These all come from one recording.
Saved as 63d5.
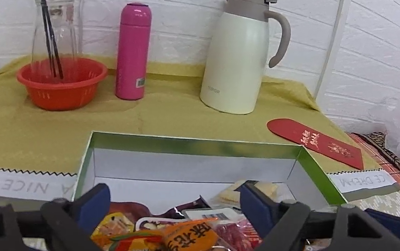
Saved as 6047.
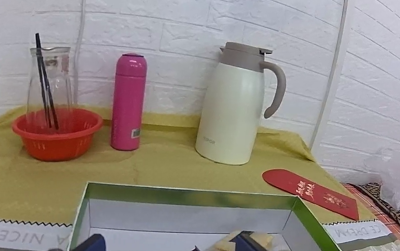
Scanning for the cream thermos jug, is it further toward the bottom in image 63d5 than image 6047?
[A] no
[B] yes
[A] no
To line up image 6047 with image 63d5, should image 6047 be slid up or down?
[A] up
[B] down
[A] up
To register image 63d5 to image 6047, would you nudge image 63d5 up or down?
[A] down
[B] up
[A] down
